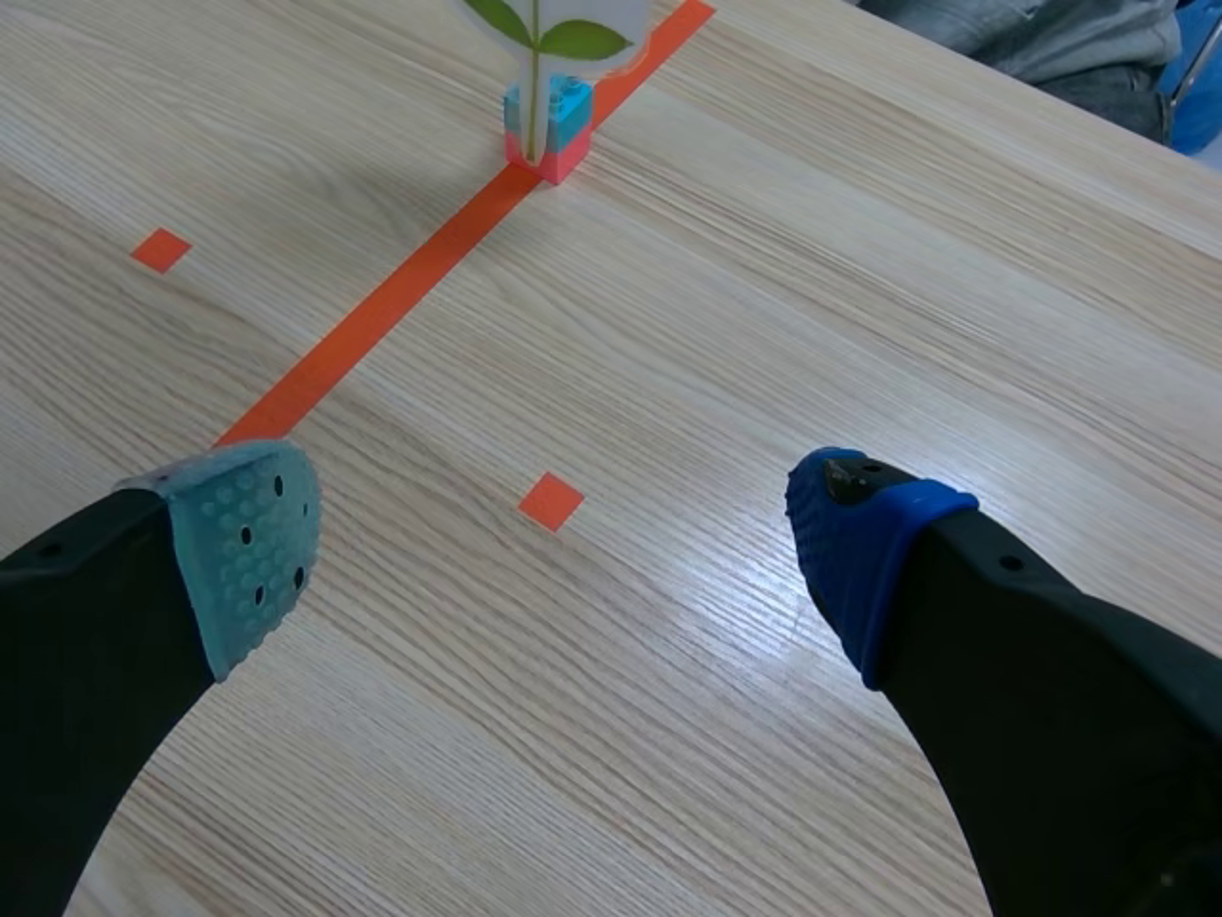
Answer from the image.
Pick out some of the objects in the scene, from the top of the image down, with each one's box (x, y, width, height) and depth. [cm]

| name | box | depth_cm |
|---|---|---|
| orange tape strip | [218, 0, 494, 445] | 31.8 |
| blue and pink block | [504, 76, 90, 109] | 36.1 |
| orange tape square | [132, 227, 59, 46] | 34.3 |
| orange tape square | [519, 472, 65, 61] | 30.9 |

